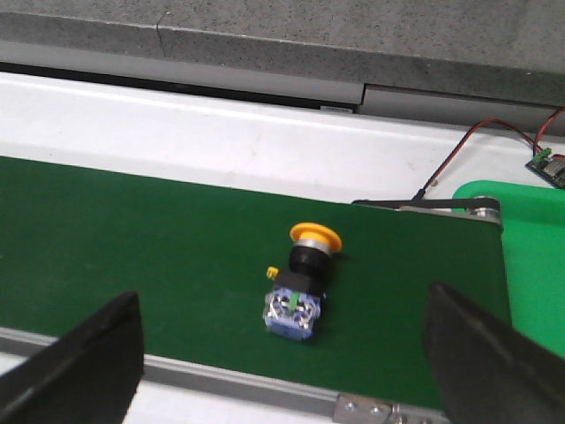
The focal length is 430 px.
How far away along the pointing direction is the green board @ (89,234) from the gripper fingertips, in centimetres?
21.1 cm.
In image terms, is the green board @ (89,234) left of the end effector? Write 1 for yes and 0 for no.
1
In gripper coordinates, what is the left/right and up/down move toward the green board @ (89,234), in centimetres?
Left by 15.3 cm, down by 7.3 cm.
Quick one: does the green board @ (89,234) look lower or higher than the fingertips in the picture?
Higher.
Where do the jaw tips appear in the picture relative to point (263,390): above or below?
Above.
